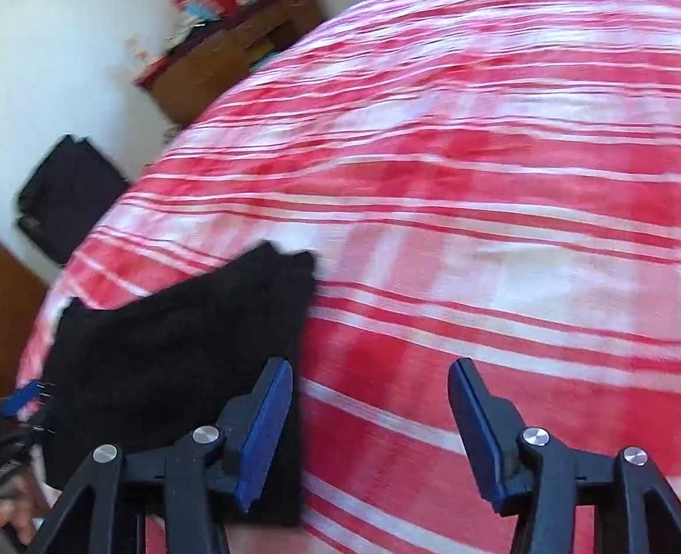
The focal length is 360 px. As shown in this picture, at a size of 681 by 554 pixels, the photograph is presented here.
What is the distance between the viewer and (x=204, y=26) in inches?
60.35

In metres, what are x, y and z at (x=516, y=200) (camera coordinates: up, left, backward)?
(0.041, -0.095, -0.175)

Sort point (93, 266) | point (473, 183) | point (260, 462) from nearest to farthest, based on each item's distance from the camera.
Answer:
point (260, 462) < point (473, 183) < point (93, 266)

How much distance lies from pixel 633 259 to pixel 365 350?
135mm

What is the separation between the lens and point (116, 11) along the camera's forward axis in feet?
4.57

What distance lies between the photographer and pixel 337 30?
2.240 ft

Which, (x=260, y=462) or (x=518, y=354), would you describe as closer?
(x=260, y=462)

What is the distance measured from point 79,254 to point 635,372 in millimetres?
637

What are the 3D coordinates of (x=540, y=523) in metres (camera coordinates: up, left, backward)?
(-0.044, -0.034, -0.044)

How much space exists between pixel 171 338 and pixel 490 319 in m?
0.19

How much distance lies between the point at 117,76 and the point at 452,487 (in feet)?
7.71

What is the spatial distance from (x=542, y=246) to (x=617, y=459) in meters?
0.12

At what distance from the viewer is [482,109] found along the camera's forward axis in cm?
24.0

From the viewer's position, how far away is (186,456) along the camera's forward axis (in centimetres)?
6.9

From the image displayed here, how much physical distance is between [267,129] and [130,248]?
0.706ft

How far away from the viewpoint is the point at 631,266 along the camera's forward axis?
12.3 cm

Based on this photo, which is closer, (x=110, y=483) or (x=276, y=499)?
(x=110, y=483)

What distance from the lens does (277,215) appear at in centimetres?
27.1

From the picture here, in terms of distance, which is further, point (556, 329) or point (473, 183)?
point (473, 183)

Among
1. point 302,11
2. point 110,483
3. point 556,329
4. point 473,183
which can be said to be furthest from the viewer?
point 302,11

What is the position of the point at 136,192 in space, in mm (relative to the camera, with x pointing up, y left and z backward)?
(124, 310, -468)

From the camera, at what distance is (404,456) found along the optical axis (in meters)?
0.13

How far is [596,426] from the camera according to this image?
0.10m
